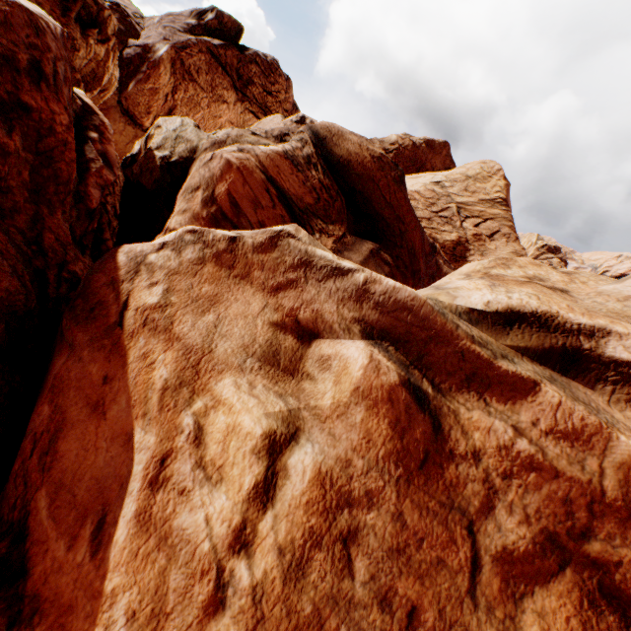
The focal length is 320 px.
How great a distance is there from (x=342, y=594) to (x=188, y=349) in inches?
141

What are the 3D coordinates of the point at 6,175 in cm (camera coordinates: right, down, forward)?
(-514, -234, 525)

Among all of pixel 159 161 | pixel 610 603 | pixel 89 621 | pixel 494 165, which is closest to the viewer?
pixel 610 603

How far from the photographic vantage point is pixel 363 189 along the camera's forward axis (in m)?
11.1

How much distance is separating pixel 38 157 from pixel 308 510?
7432 millimetres

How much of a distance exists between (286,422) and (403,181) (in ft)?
35.0

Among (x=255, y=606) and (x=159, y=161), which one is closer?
(x=255, y=606)

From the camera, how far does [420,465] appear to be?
361 centimetres

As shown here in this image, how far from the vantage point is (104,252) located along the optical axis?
365 inches

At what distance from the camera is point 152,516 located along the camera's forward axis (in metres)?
3.82

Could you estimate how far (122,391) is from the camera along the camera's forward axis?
182 inches

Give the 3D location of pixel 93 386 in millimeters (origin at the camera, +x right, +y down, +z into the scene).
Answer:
(-3287, 1057, 4664)

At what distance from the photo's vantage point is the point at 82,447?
14.3ft

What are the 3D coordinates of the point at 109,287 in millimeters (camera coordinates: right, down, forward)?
(-3436, -470, 5273)

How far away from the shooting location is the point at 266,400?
14.3 feet

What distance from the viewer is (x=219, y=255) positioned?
563 cm

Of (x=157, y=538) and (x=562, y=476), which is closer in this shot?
(x=562, y=476)

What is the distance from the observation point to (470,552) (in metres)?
3.37

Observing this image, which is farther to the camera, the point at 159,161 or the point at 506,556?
the point at 159,161

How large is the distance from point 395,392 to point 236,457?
216 centimetres

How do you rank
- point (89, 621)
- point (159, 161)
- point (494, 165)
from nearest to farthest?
point (89, 621)
point (159, 161)
point (494, 165)

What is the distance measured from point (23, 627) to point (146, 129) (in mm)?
33668

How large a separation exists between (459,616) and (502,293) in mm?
3932
